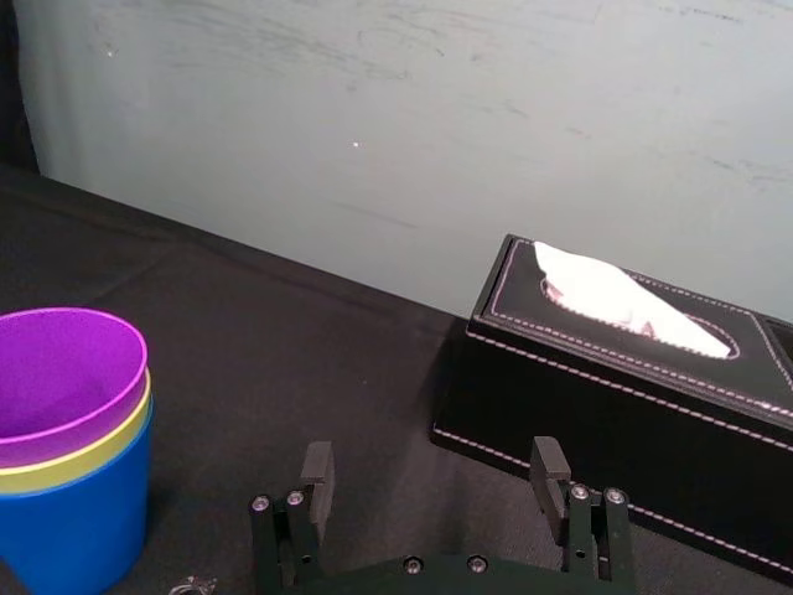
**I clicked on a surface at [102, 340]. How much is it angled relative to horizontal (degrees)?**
81

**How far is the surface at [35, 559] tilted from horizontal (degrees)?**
83

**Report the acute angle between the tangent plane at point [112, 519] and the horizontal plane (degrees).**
82

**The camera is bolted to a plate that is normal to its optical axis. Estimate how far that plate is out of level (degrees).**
58

